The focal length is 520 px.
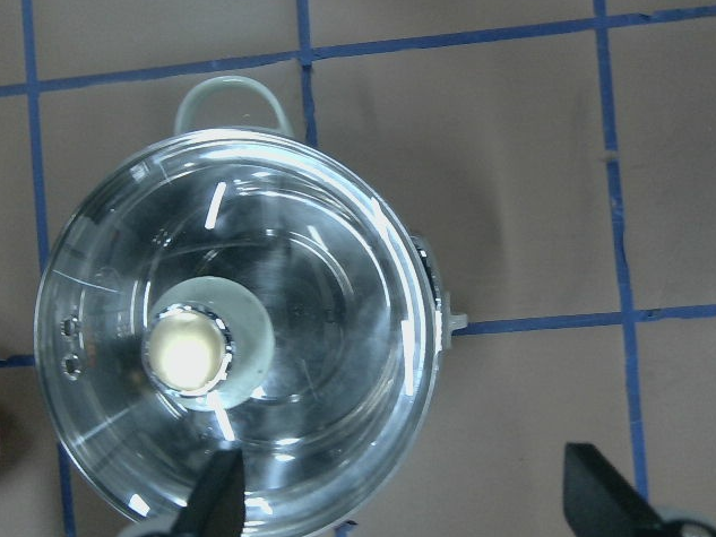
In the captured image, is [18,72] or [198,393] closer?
[198,393]

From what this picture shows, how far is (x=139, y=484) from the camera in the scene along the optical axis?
11.97 inches

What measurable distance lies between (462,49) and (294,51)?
0.137m

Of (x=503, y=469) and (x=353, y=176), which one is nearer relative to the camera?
(x=353, y=176)

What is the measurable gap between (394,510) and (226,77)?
38.2cm

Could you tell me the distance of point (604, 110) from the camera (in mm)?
407

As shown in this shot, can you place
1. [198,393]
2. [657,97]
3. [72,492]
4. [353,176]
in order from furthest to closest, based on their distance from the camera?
[72,492] → [657,97] → [353,176] → [198,393]

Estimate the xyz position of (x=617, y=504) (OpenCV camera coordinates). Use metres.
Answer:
(0.057, 0.052, 0.114)

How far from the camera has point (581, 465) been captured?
0.133 metres

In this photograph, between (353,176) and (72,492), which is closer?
(353,176)

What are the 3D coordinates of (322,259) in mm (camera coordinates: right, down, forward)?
(-22, -6, 334)

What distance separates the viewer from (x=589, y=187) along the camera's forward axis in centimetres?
40.8

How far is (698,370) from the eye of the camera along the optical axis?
400 millimetres

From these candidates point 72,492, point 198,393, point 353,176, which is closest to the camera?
point 198,393

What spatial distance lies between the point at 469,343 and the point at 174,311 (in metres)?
0.247

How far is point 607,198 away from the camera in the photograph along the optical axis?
1.336 ft

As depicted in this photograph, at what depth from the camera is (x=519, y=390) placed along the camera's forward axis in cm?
41.4

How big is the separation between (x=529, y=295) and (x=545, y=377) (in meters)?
0.065

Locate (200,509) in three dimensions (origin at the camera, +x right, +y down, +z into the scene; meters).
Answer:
(-0.034, 0.053, 0.115)

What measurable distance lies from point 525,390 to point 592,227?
0.139 m

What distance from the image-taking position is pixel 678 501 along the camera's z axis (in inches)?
15.80

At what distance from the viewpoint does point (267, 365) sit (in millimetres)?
277

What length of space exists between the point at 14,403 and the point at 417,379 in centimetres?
37.3
